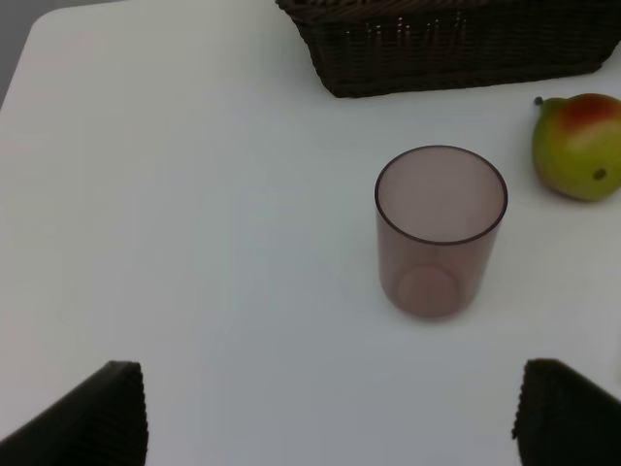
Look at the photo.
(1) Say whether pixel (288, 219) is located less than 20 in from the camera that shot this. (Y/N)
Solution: Y
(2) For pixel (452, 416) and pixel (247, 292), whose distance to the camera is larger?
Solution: pixel (247, 292)
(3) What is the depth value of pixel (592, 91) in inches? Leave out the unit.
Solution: 17.5
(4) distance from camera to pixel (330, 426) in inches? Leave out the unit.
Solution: 12.7
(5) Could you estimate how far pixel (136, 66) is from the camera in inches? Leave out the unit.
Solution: 20.4
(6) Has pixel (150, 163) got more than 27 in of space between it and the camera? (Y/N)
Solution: N
